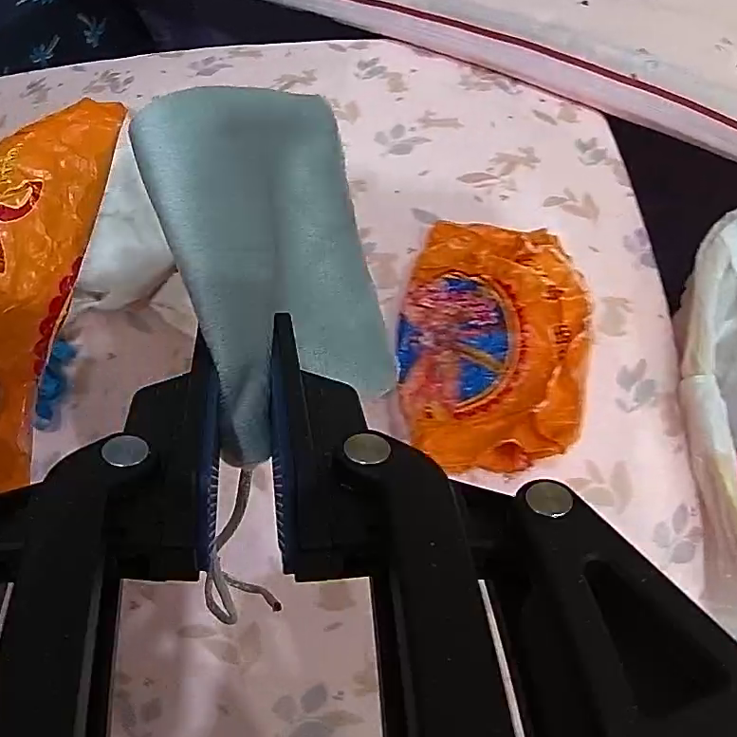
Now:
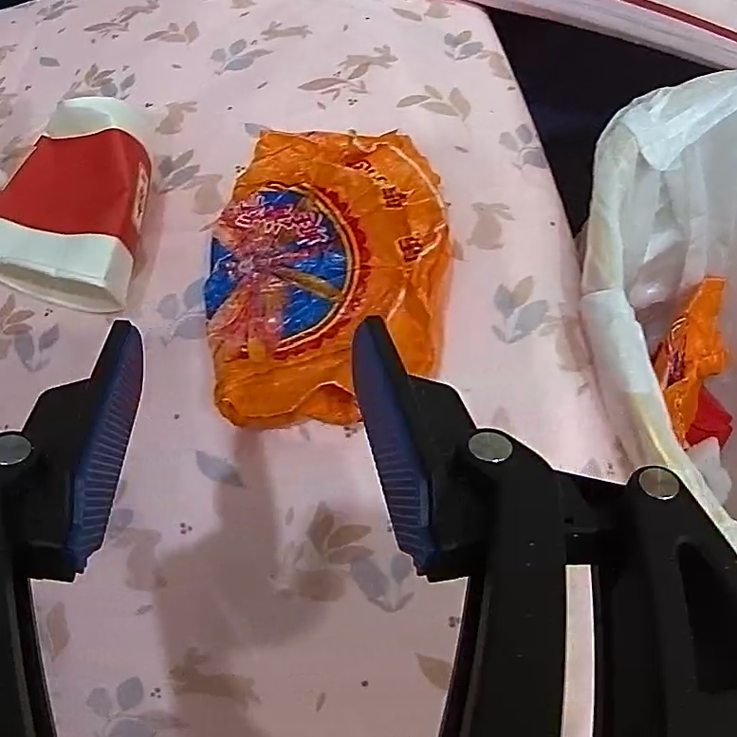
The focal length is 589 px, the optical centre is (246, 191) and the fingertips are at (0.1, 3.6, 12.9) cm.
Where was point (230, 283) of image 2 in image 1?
[415, 353]
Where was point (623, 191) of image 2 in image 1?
[718, 294]
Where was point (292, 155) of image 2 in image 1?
[460, 244]
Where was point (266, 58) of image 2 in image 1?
[425, 146]
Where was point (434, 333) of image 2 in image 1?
[580, 403]
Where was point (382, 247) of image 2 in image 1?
[538, 331]
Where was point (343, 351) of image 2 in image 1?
[509, 415]
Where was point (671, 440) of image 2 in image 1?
out of view
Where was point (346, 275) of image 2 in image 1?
[508, 352]
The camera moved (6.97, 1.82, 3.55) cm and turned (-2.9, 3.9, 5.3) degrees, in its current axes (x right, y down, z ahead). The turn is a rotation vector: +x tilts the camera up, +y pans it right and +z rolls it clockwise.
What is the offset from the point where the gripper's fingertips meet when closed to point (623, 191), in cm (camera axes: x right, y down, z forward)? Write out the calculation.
In image 1: (718, 294)
Lens distortion: too large to triangulate
Depth by eye ≈ 19.5 cm
Right of the camera ≈ 14.6 cm
Down from the camera ≈ 0.0 cm
Offset = (right, down, depth) - fingertips = (14.6, 0.0, 19.5) - (0.1, 3.6, 12.9) = (14.5, -3.6, 6.6) cm
Is that point where the fingertips would close? no
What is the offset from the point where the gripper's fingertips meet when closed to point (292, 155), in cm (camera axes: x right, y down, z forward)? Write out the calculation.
In image 1: (460, 244)
Lens distortion: too large to triangulate
Depth by eye ≈ 24.0 cm
Right of the camera = (x - centre x) · depth / focal length = (292 - 246) · 24.0 / 589 = 1.9 cm
Down from the camera = (y - centre y) · depth / focal length = (155 - 191) · 24.0 / 589 = -1.5 cm
Offset = (right, down, depth) - fingertips = (1.9, -1.5, 24.0) - (0.1, 3.6, 12.9) = (1.8, -5.1, 11.1) cm
Is that point where the fingertips would close? no
